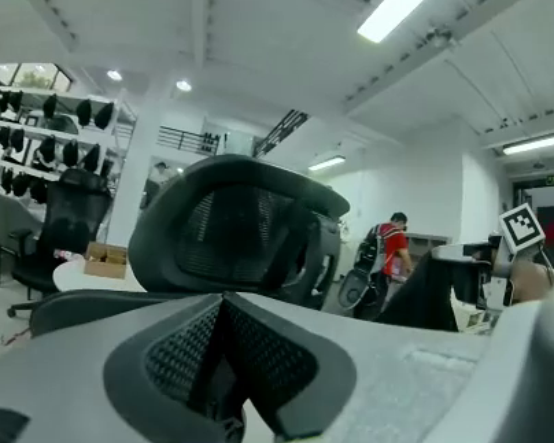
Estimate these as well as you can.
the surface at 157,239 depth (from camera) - 19 cm
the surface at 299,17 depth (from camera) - 138 cm
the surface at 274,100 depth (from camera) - 246 cm
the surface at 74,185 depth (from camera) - 110 cm
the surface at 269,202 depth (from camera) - 22 cm
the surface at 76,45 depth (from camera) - 131 cm
